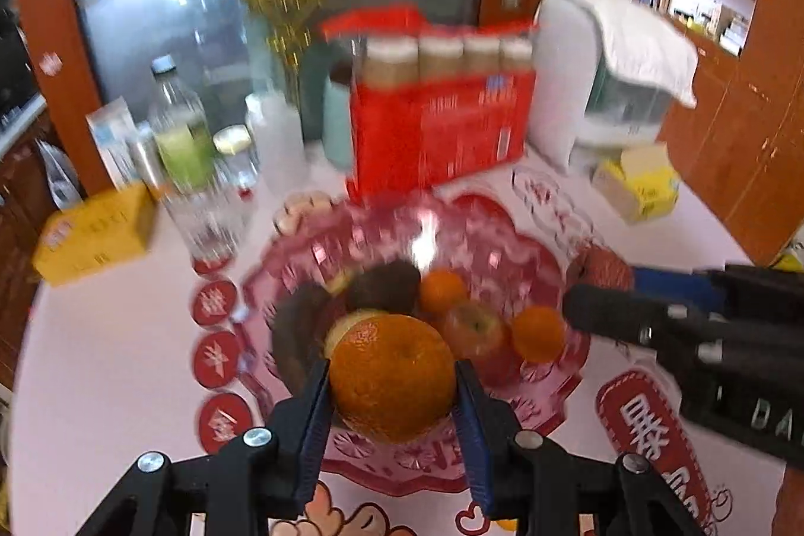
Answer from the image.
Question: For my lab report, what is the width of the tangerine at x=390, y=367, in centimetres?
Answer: about 3.5 centimetres

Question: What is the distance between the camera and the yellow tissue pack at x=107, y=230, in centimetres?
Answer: about 34.9 centimetres

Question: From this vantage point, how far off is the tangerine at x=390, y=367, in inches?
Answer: about 3.6 inches

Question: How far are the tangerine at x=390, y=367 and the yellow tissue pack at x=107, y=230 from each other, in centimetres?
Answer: about 43.7 centimetres

